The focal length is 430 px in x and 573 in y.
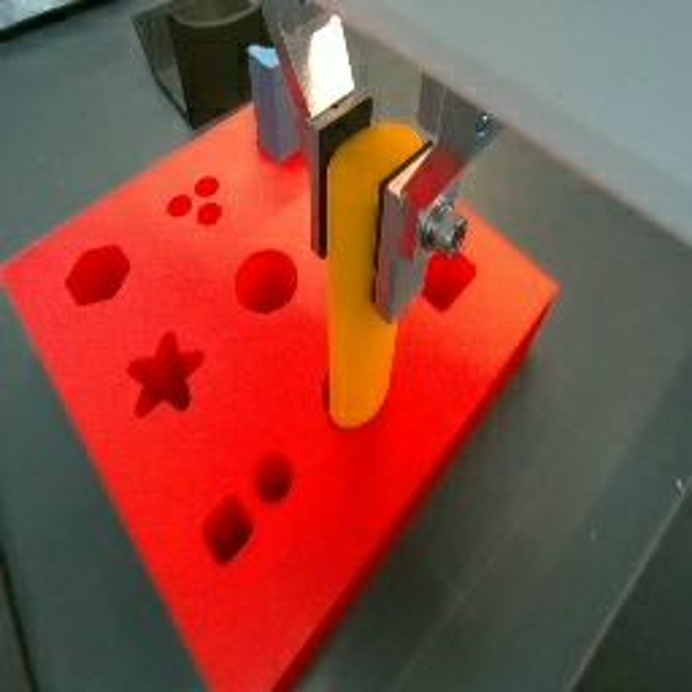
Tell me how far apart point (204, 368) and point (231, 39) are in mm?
256

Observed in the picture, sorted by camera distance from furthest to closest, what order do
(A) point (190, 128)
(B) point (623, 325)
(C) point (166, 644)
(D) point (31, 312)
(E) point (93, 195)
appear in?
(A) point (190, 128)
(E) point (93, 195)
(B) point (623, 325)
(D) point (31, 312)
(C) point (166, 644)

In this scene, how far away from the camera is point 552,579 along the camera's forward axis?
0.219m

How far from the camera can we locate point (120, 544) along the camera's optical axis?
0.222 meters

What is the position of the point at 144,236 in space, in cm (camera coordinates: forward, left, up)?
(25.1, 11.5, 5.0)

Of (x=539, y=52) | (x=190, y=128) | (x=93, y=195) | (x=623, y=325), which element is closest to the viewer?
(x=539, y=52)

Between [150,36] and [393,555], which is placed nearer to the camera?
[393,555]

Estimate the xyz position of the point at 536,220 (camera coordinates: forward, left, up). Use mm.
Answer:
(338, -159, 78)

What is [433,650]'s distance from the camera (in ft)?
0.669

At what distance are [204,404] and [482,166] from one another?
0.286 m

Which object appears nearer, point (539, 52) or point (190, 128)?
point (539, 52)

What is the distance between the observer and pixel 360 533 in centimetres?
17.9

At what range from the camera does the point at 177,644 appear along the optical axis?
20.2 centimetres

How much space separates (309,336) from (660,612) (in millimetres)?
193

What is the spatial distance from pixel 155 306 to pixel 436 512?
175 mm

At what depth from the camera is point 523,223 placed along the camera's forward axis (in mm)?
336

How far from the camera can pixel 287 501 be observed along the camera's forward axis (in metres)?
0.184

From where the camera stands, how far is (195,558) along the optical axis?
17.2 centimetres

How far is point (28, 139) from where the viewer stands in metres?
0.372

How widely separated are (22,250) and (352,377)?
0.940ft

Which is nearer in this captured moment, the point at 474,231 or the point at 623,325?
the point at 474,231

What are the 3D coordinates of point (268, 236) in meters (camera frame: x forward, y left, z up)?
(0.253, 0.041, 0.050)

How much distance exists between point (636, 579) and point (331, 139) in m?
0.229
